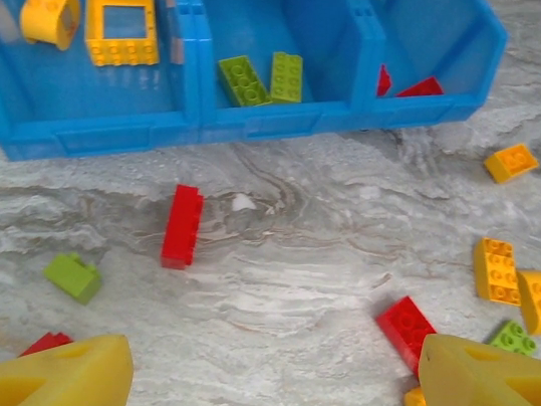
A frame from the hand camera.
farther from camera (the spot at (406, 68) vs the spot at (112, 169)) = the spot at (406, 68)
camera proximity the spot at (328, 78) vs the spot at (37, 350) = the spot at (37, 350)
distance from camera to the spot at (216, 134) = 0.348 meters
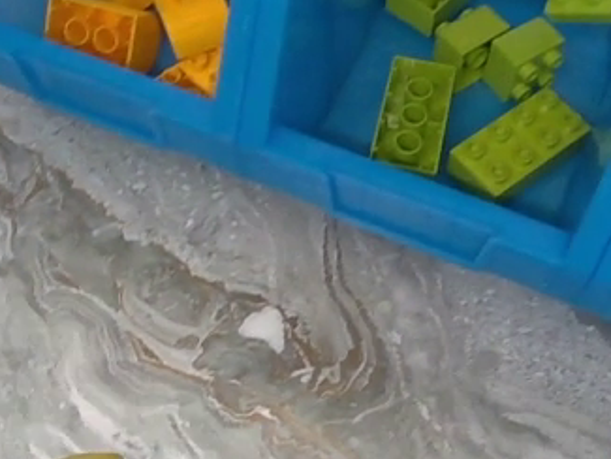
distance from camera to the spot at (296, 264) = 0.340 meters
